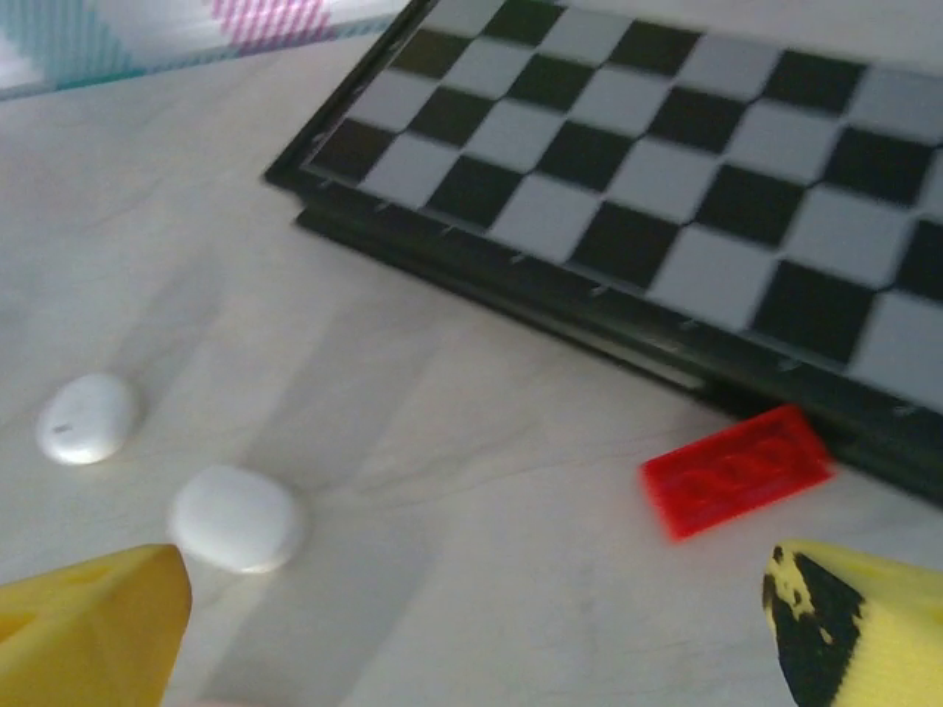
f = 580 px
Input: To fix the centring error on the red flat brick @ (738, 472), should the camera be rotated left or right?
Output: right
Input: Pulling the red flat brick @ (738, 472) to centre it in the picture: is the leading edge its right or left side?
Output: left
Input: Would pulling the chessboard @ (663, 177) to the right bring it closer to the centre of the photo?
Output: no
